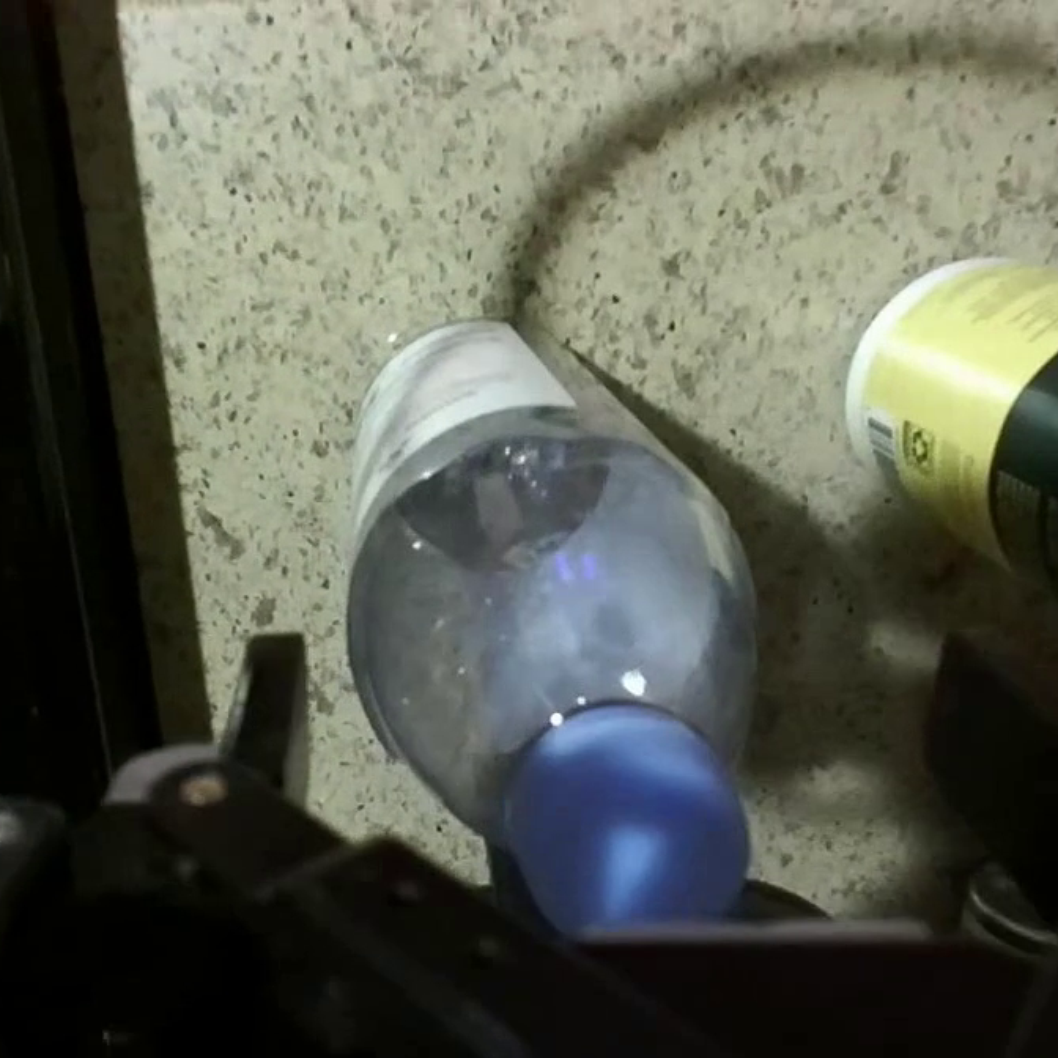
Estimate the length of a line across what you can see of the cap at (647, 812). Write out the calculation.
Actual span ≈ 3.4 cm
Opposite edges: (505, 828), (740, 803)
Apparent span = √((740 − 505)² + (828 − 803)²) = 236 px
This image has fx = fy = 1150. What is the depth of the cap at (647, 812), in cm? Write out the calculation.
Distance = focal length × actual span / apparent span = 1150 × 3.4 / 236 = 16.6 cm
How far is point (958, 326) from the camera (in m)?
0.329
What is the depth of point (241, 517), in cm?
39.4
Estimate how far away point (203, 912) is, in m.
0.105
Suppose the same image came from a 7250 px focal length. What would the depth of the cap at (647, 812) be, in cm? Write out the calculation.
Distance = focal length × actual span / apparent span = 7250 × 3.4 / 236 = 104.4 cm
